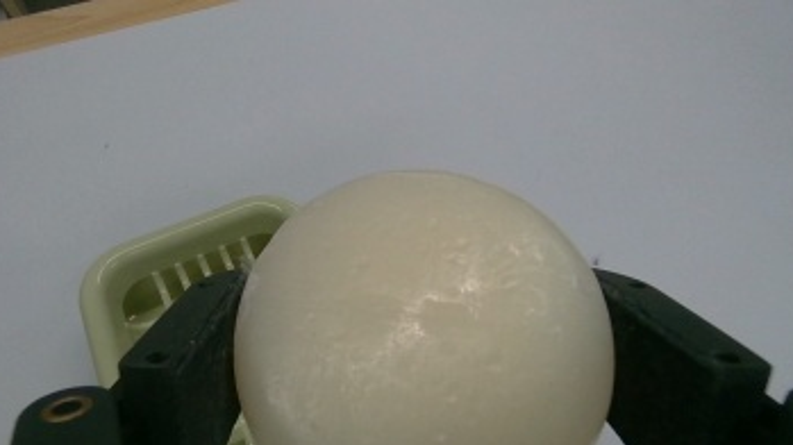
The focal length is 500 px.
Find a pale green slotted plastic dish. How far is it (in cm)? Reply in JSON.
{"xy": [139, 278], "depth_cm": 18.1}
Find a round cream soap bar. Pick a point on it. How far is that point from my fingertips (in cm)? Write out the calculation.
Where the fingertips would meet: at (403, 305), depth ≈ 11.4 cm
Round cream soap bar: at (423, 334), depth ≈ 7.2 cm
Ahead = object depth − fingertip depth = 7.2 − 11.4 = -4.2 cm
Right of the fingertips ≈ -0.1 cm
Down from the fingertips ≈ 0.2 cm
Distance = √(ahead² + right² + down²) = √((-4.2)² + (-0.1)² + 0.2²) = 4.2 cm
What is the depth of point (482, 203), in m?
0.08
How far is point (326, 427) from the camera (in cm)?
7.0
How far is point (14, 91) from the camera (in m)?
0.26
